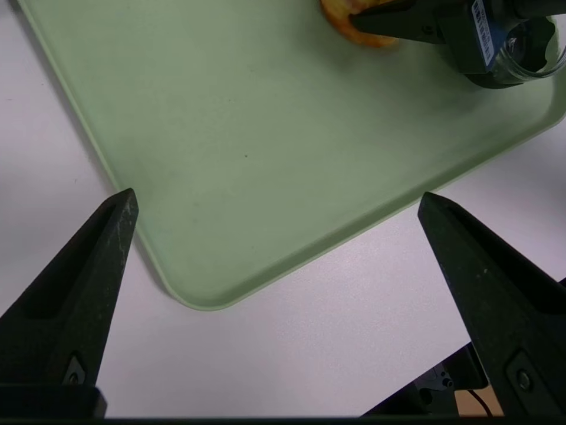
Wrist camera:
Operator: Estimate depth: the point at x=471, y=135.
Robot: ~334 millimetres.
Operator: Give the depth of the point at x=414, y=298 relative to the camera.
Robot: ~325 millimetres.
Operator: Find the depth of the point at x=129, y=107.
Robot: ~240 millimetres.
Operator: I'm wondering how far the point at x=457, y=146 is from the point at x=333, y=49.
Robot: ~133 millimetres.
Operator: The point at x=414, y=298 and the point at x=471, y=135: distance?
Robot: ~145 millimetres.
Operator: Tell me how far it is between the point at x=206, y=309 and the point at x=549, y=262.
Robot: ~321 millimetres.
